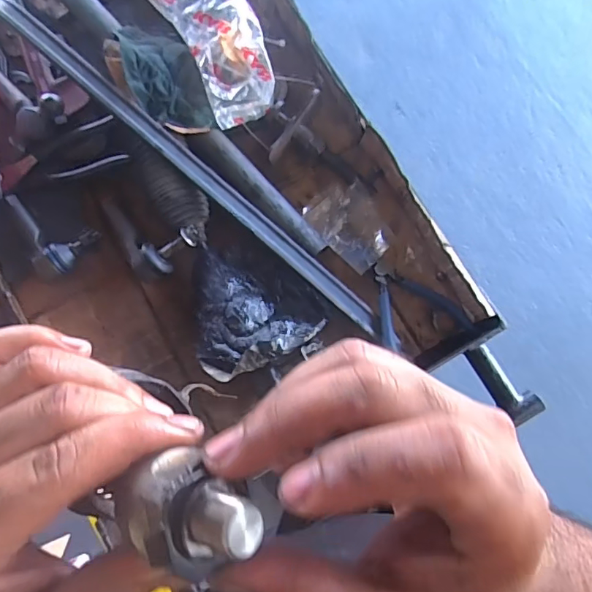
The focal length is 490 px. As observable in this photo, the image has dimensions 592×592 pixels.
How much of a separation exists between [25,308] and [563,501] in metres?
1.378

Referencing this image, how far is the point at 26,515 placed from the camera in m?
0.145

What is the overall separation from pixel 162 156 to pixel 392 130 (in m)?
1.082

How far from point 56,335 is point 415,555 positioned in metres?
0.156

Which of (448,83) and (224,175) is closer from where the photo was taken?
(224,175)

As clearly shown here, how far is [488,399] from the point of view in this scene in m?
0.539

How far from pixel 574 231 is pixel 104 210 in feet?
4.371

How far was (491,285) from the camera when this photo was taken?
54.22 inches

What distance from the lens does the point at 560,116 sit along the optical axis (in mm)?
1466

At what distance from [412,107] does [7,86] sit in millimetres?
1197

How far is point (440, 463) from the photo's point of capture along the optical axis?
11.6 cm

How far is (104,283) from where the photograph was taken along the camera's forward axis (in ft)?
1.878

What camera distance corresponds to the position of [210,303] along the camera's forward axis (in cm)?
53.0

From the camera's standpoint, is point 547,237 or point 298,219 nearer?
point 298,219

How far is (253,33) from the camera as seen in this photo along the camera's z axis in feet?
1.819

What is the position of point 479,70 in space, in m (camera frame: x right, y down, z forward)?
(0.569, -0.701, 1.534)

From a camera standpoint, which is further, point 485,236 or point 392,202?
point 485,236

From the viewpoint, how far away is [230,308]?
0.520 m

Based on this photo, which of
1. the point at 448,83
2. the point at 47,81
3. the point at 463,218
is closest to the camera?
the point at 47,81

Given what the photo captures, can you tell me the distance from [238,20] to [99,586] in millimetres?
561

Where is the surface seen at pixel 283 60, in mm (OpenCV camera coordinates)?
(-16, -306, 640)

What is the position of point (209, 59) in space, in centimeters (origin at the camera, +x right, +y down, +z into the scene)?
(-9.9, -26.9, 56.2)

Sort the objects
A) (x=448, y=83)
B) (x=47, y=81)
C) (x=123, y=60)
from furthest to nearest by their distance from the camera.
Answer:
(x=448, y=83), (x=47, y=81), (x=123, y=60)
